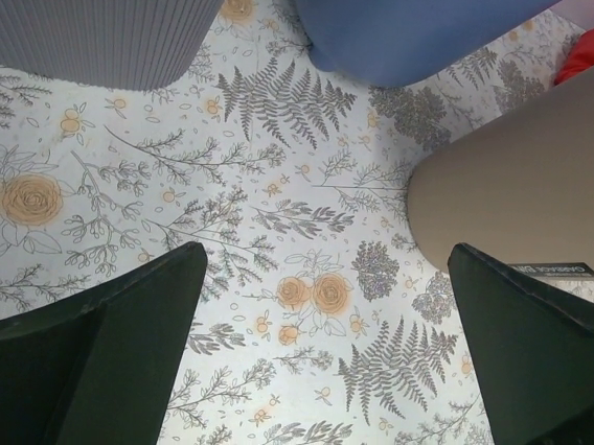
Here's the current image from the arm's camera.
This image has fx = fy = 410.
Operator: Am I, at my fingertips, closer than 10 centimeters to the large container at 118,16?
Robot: No.
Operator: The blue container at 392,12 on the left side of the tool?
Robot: No.
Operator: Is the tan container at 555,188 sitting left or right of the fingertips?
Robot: Right.
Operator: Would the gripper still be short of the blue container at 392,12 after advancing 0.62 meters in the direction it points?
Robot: No.
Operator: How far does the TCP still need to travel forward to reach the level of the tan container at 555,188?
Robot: 11.5 centimeters.
